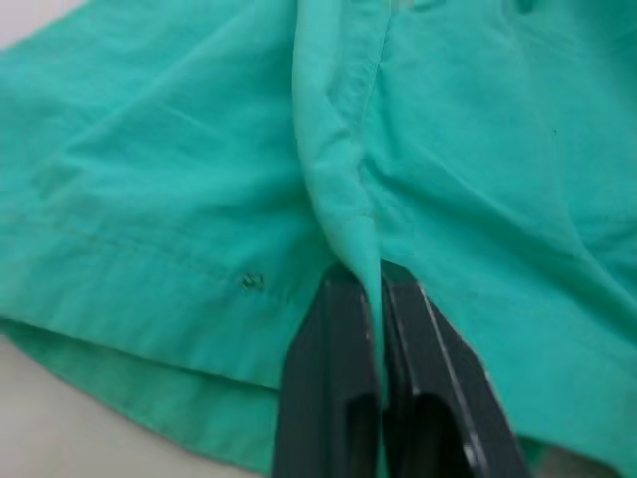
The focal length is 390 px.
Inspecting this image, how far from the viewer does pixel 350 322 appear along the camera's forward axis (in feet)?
0.213

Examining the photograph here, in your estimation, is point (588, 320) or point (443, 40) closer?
point (588, 320)

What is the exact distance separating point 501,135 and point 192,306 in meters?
0.100

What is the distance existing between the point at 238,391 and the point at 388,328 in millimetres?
44

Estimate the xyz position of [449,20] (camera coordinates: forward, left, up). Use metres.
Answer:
(0.143, -0.048, 0.080)

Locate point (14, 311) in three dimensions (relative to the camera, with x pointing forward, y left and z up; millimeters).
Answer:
(85, 67, -16)

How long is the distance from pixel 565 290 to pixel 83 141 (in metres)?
0.134

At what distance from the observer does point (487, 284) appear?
0.330 ft

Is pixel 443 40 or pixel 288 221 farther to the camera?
pixel 443 40

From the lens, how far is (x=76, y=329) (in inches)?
3.36

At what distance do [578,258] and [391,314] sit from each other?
0.066 m

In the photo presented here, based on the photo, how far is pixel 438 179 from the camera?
10.8cm

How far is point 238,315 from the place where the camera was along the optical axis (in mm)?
90

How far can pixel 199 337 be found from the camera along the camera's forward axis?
88 millimetres

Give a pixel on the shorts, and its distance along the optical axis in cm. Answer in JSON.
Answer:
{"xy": [337, 199], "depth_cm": 8.3}

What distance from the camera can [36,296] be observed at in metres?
0.086

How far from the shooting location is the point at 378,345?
0.219 feet

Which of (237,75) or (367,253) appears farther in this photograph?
(237,75)
